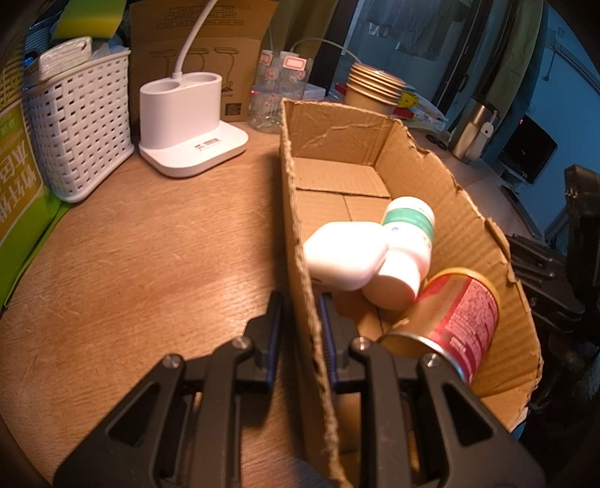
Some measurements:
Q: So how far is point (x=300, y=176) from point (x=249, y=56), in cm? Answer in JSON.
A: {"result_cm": 17.1}
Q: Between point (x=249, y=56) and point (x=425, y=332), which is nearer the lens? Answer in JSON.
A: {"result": "point (x=425, y=332)"}
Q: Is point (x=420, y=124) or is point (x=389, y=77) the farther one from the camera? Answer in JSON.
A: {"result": "point (x=420, y=124)"}
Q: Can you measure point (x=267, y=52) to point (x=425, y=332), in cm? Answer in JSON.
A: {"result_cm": 29.8}
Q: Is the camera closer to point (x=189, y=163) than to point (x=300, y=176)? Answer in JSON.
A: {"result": true}
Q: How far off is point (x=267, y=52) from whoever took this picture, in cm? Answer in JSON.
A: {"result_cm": 19.8}
